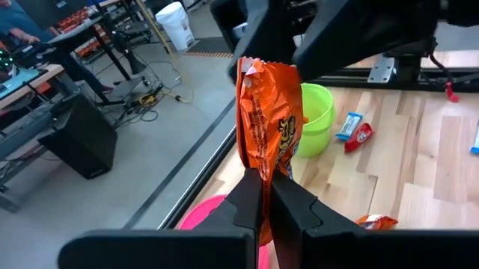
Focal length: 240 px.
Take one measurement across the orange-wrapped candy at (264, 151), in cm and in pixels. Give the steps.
True size ≈ 2.4 cm
Endpoints: (239, 151), (293, 151)
Apparent size = 293 − 239 = 54 px
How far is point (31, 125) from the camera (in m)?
2.27
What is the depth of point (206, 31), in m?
4.30
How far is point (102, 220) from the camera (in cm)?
188.0
